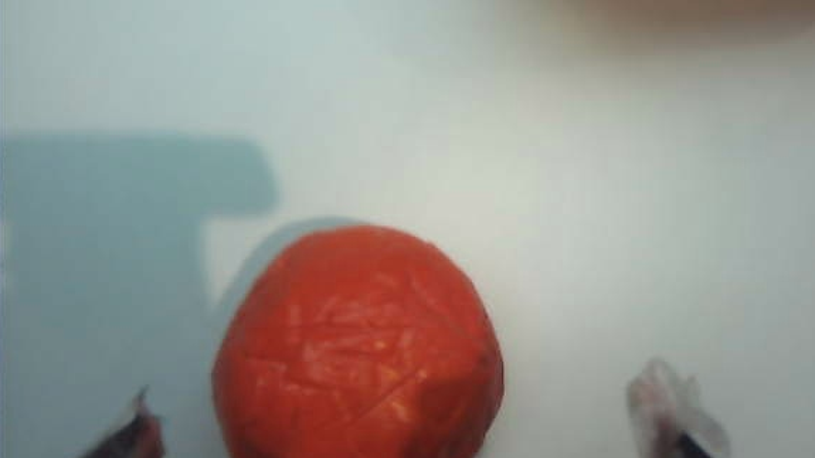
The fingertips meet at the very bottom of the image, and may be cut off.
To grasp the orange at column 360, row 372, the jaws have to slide left.
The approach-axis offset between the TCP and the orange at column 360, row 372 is 3 centimeters.
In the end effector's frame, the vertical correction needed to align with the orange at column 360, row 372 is 2 centimeters down.
